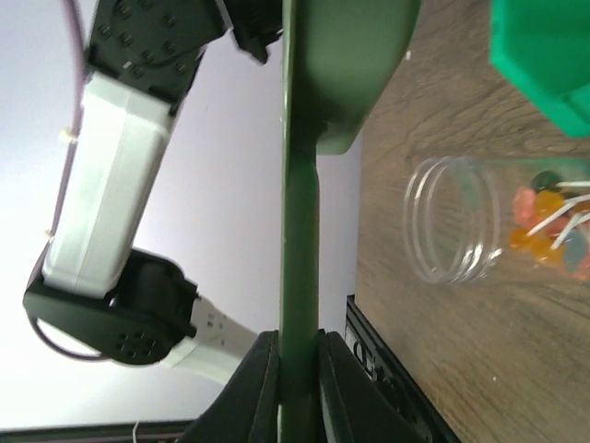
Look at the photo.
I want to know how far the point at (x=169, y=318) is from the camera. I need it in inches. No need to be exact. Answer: 13
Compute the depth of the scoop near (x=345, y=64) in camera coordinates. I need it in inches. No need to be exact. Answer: 3
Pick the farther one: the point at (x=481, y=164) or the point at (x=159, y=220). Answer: point at (x=159, y=220)
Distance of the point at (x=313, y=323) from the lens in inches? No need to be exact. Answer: 3
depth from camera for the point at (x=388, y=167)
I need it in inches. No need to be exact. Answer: 22
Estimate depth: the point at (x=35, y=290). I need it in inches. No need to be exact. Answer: 11
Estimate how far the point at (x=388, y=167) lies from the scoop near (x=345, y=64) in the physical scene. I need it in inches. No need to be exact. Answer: 20
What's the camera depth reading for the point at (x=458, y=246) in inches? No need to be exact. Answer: 6
